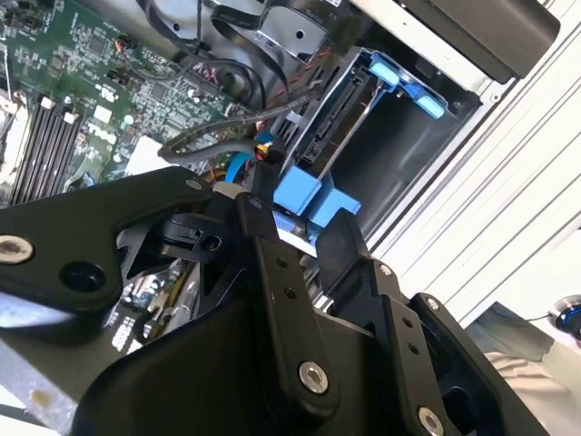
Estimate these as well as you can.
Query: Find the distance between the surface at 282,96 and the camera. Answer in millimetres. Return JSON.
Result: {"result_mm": 262}
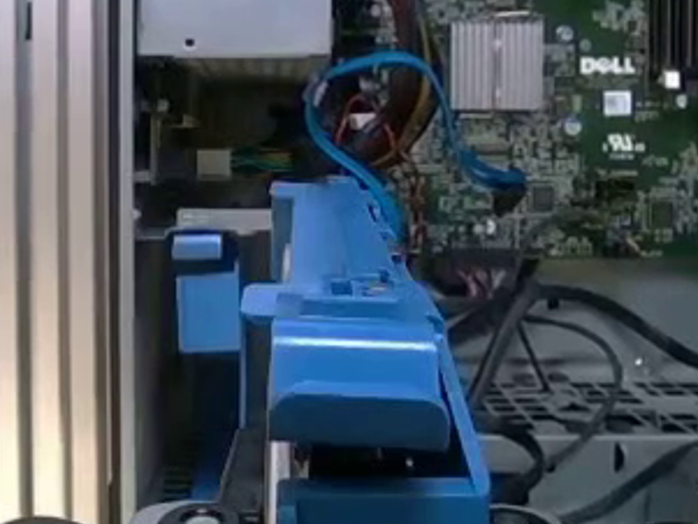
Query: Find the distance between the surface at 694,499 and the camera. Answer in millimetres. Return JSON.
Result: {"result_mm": 336}
